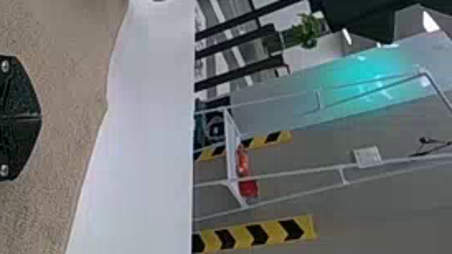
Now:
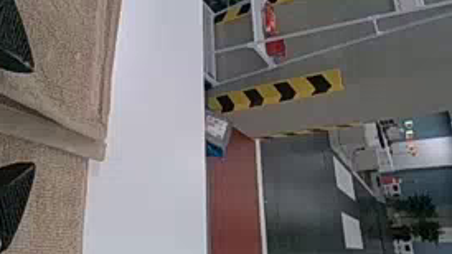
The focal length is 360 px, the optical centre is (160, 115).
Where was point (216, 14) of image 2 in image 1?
[194, 151]
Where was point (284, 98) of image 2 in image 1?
[256, 242]
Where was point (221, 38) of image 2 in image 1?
[196, 175]
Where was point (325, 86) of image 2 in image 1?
[298, 232]
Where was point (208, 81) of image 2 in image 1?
hidden
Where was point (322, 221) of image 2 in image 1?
out of view
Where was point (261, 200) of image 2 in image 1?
out of view
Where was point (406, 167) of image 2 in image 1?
out of view
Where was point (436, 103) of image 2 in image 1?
out of view
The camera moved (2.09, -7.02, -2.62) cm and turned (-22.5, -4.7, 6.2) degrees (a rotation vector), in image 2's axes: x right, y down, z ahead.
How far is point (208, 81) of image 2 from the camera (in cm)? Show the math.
Match in image 1: hidden, so can't triangulate
Estimated depth ~ 229.4 cm
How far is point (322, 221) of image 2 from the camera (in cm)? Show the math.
Match in image 1: out of view, so can't triangulate
Estimated depth ~ 467.6 cm
